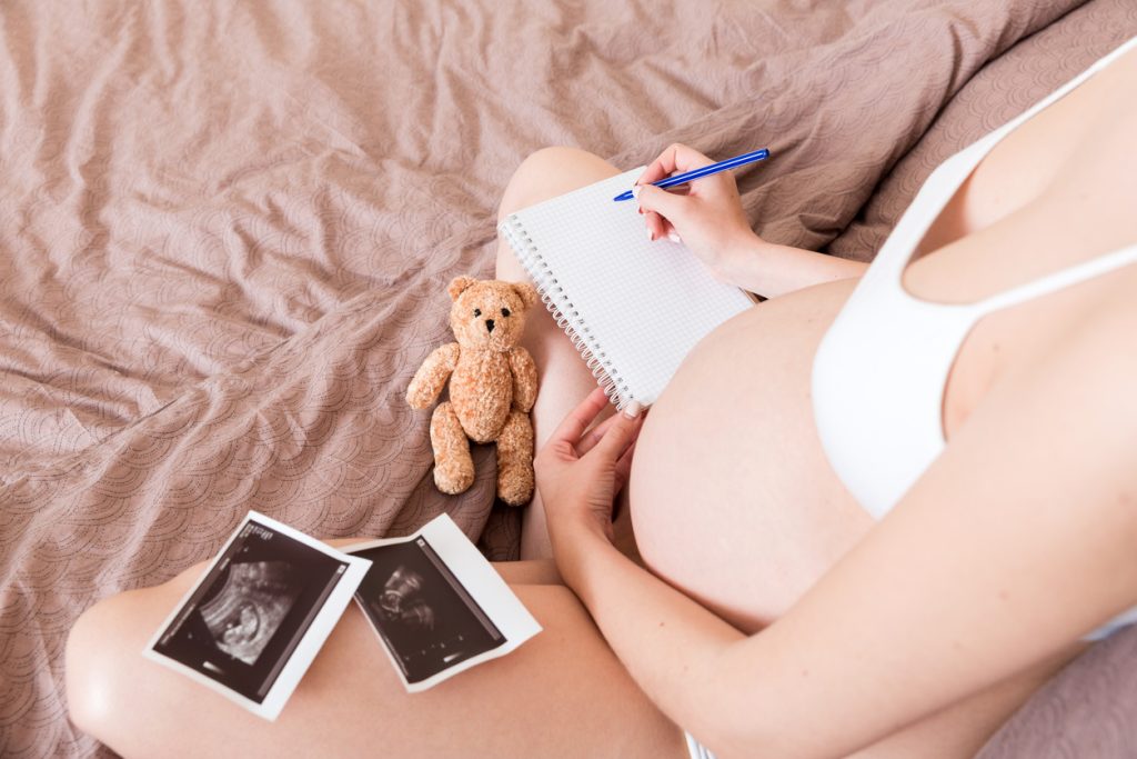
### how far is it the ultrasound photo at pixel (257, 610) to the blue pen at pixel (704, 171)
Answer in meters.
Approximately 0.527 meters.

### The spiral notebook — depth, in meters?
Approximately 1.097 meters.

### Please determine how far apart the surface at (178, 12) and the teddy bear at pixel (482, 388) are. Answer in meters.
Approximately 0.736 meters.

